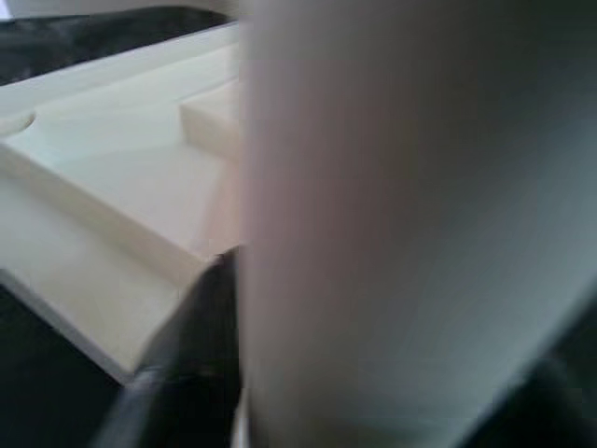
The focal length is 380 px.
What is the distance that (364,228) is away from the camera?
0.053 metres

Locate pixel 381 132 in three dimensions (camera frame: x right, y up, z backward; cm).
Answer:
(1.0, 1.1, -4.8)

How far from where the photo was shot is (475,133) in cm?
4.6

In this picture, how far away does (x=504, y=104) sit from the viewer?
44mm

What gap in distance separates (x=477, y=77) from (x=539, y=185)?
1.7 centimetres

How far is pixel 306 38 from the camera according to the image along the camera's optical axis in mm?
46

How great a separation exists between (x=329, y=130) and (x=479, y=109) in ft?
0.060

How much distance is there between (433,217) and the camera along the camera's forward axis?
50 millimetres

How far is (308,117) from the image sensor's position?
5.1cm

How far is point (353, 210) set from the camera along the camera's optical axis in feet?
0.172

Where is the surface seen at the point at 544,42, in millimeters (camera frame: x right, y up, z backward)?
(27, 19, -41)

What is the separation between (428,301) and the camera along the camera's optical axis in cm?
5.6

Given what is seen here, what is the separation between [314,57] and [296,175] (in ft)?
0.052

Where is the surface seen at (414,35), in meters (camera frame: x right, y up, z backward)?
(0.013, 0.021, -0.043)

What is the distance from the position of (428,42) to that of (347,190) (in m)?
0.020

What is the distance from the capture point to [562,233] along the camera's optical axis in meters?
0.054
